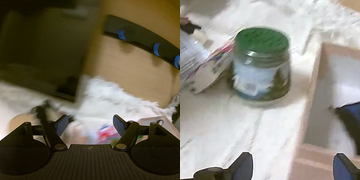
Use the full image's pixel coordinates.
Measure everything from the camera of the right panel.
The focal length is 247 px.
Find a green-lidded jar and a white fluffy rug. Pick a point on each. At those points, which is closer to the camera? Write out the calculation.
Green-lidded jar: at (261, 65), depth ~ 26.1 cm
White fluffy rug: at (190, 141), depth ~ 21.8 cm
Comparison: 21.8 < 26.1
Answer: white fluffy rug
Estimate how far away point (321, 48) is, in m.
0.32
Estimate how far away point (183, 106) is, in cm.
25.7
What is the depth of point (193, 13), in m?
0.40
